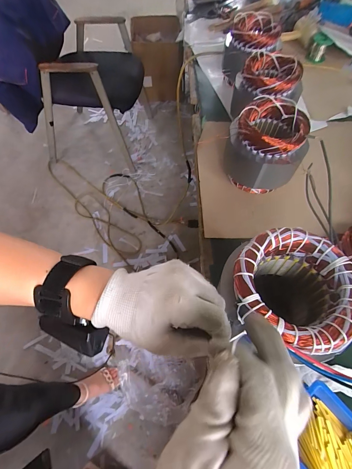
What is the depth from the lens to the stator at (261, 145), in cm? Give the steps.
Edges: (267, 95), (267, 193)
Actual size parallel to the image plane ≈ 19.9 cm
Size in the image = 193 - 95 = 98 px
Focal length ≈ 260 px
Depth = focal length · actual size / size in the image = 260 · 19.9 / 98 = 52.8 cm
